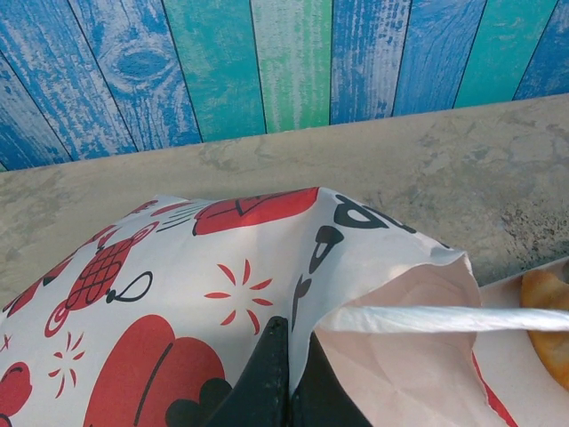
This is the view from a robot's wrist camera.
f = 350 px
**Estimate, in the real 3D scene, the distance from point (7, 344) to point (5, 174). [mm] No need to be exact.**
~440 mm

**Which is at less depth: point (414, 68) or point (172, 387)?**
point (172, 387)

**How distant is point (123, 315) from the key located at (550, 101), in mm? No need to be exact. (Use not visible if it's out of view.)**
not visible

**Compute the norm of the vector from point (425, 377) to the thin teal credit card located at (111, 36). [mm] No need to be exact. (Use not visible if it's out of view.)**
not visible

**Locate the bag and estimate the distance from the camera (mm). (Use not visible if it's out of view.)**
(169, 285), 134 mm

